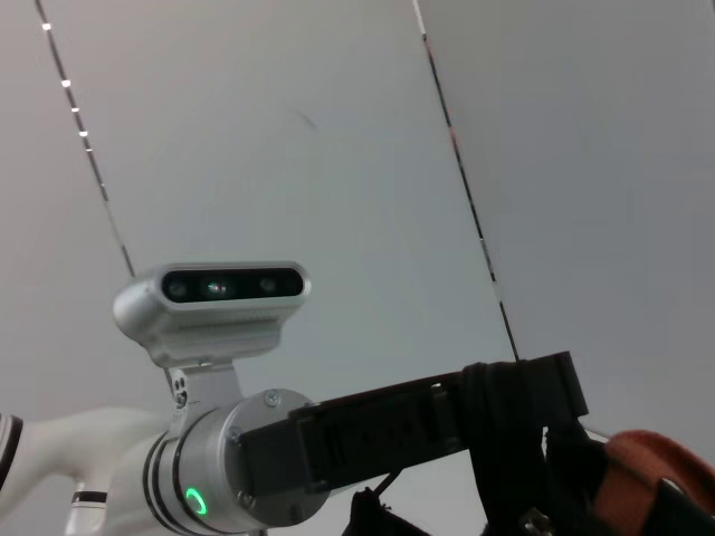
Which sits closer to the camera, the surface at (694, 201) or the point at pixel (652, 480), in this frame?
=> point at pixel (652, 480)
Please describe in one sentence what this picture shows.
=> The picture shows a white and silver robot arm with a camera mounted on its wrist and a black gripper attached to its end, set against a plain grey panelled background, with an orange-brown item at the lower right.
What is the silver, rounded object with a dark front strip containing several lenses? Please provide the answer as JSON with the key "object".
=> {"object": "camera"}
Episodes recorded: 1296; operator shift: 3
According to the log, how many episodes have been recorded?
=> The log states that 1296 episodes have been recorded.
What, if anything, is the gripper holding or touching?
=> An orange-brown item is at the end of the black gripper, although it cannot be clearly determined whether the gripper is holding it.
